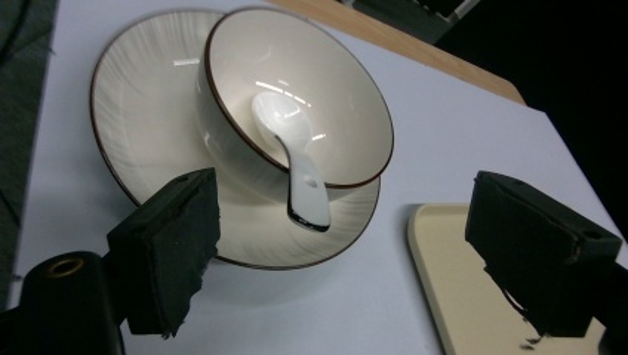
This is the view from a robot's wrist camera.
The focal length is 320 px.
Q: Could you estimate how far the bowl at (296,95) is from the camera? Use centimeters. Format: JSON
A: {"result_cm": 21.2}
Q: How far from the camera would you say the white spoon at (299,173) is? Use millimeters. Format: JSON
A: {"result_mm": 130}
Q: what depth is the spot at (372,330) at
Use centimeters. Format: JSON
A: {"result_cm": 20.6}
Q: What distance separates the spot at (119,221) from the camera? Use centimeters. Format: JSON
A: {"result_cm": 15.9}
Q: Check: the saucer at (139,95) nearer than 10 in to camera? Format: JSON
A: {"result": true}
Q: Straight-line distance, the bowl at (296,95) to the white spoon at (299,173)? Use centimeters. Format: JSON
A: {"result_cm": 9.8}
